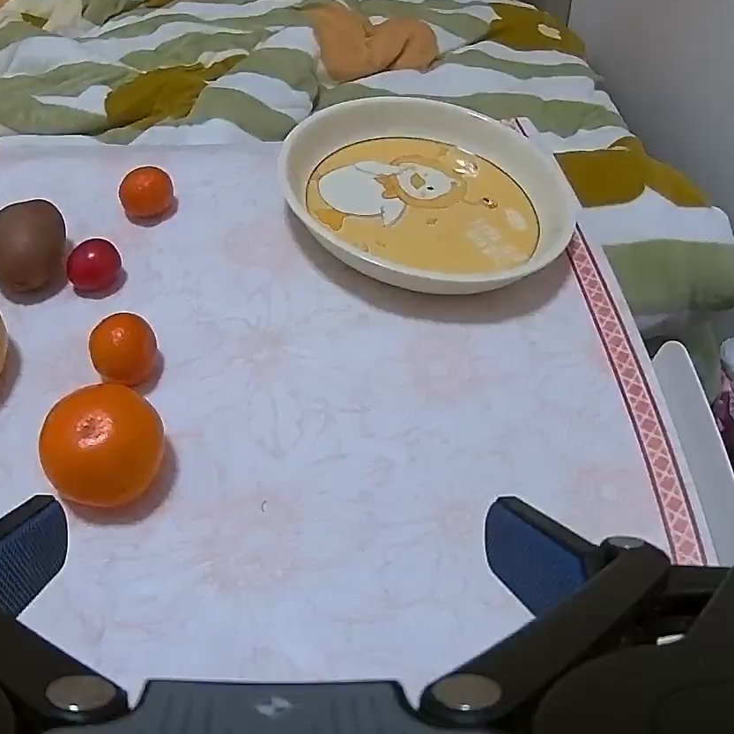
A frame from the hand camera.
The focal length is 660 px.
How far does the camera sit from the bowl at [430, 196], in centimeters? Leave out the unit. 44.6
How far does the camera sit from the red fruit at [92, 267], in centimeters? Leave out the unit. 37.9
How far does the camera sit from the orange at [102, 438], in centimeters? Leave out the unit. 28.0
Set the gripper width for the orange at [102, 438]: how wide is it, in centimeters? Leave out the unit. 5.8
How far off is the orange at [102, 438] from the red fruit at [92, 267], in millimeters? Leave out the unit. 135
